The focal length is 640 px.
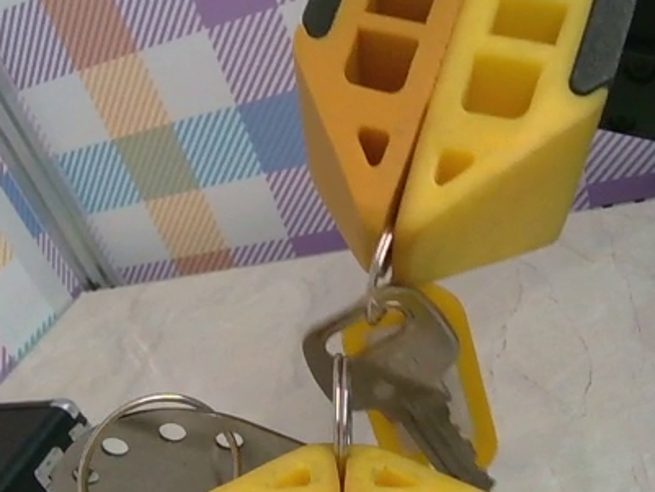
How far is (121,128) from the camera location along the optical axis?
2.561 ft

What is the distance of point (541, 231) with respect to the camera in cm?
10.9

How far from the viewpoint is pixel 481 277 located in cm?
57.0

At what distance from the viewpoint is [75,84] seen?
76.2 cm

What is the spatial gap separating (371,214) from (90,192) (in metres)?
0.814

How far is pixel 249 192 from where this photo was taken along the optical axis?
0.786m

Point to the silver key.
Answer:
[412,368]

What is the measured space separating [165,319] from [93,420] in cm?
14.6

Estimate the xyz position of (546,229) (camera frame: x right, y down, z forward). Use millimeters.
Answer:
(38, -3, 110)

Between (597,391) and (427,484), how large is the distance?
38.4 centimetres

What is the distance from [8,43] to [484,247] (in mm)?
798

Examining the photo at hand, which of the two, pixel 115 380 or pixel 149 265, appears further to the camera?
pixel 149 265

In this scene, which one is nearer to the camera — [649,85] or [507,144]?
[507,144]

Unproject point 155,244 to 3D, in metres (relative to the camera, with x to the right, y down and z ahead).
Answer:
(-0.229, -0.002, 0.864)

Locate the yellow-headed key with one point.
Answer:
(477,380)

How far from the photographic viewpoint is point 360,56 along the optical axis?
0.346 ft

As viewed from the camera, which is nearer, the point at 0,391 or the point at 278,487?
the point at 278,487

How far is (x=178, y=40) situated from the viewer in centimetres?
70.4

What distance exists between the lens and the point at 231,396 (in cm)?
54.1
